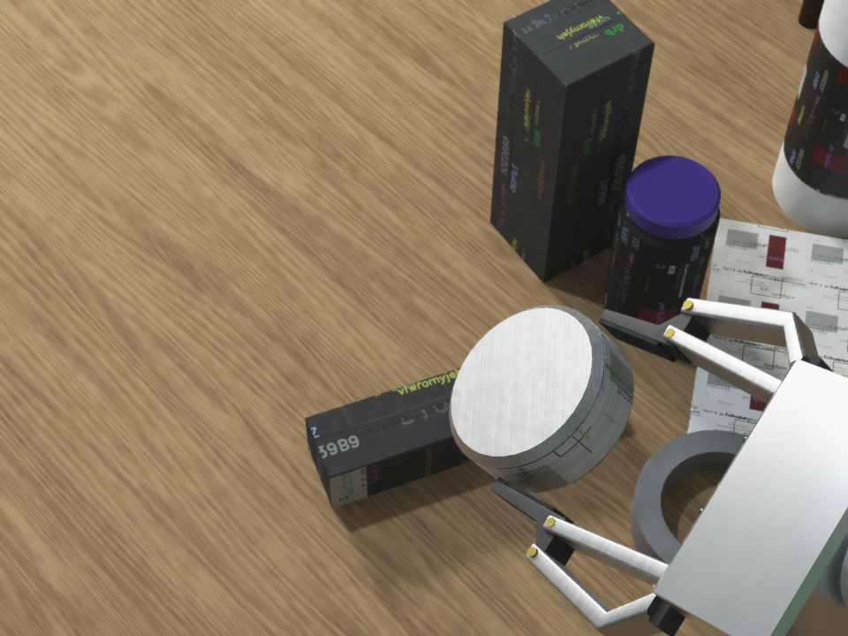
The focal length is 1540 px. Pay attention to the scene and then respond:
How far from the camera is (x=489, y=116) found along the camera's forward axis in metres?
1.15

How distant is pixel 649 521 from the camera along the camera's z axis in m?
0.93

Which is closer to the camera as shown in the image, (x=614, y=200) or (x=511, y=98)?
(x=511, y=98)

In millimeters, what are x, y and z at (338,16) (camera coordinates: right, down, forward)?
(-67, -236, 1206)

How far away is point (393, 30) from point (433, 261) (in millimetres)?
227

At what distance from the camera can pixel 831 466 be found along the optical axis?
58.1 centimetres

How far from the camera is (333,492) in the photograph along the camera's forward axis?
3.086ft

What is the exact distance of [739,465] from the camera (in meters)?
0.61

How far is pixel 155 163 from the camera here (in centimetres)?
111.8

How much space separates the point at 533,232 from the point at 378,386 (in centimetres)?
14.7

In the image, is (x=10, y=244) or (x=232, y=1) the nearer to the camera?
(x=10, y=244)

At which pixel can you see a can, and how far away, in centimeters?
[541,398], 69.7 centimeters

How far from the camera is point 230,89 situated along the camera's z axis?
3.807 ft

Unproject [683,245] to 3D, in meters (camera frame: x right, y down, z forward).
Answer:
(0.158, -0.044, 0.940)

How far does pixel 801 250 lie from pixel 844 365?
0.315ft

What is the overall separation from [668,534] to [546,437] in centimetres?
26.6

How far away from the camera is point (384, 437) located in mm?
941

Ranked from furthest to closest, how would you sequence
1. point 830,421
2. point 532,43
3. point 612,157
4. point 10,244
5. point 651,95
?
1. point 651,95
2. point 10,244
3. point 612,157
4. point 532,43
5. point 830,421
